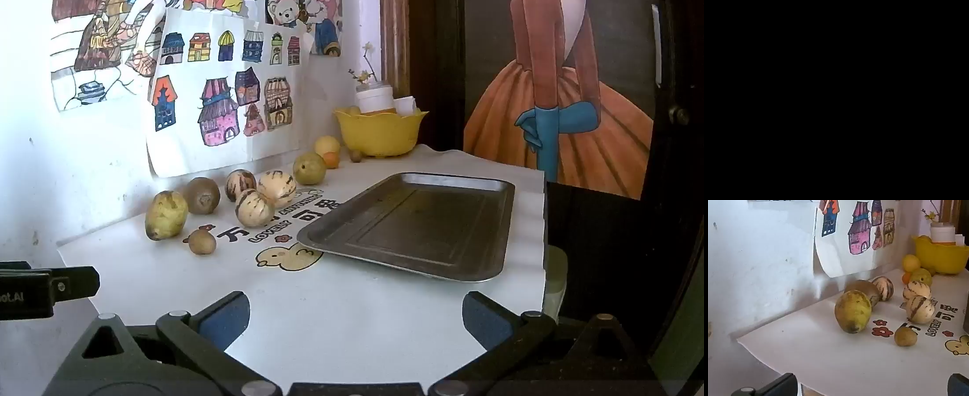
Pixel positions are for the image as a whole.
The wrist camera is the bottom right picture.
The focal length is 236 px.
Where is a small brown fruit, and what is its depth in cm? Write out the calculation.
Location: (905, 336)
Endpoints: (894, 336), (917, 336)
Size in pixels = 917 − 894 = 23 px
Real size ≈ 3.0 cm
Depth = focal length × real size ÷ size in pixels = 236 × 3.0 ÷ 23 = 30.8 cm
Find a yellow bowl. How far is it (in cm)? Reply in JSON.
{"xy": [943, 256], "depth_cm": 66.0}
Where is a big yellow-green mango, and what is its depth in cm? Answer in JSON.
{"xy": [853, 312], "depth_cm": 30.7}
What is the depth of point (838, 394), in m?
0.218
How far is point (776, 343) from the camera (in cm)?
27.4
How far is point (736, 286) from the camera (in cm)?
25.7
